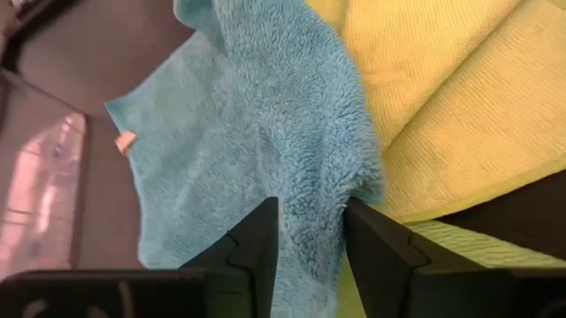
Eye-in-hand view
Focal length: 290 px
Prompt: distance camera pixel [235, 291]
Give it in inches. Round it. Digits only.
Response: 2

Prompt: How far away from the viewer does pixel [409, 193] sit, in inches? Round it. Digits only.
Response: 6

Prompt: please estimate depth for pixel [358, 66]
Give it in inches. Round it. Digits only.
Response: 7

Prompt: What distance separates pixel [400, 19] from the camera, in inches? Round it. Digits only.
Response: 7

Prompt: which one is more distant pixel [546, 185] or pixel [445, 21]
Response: pixel [445, 21]

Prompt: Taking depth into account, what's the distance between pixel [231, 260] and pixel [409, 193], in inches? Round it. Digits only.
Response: 5

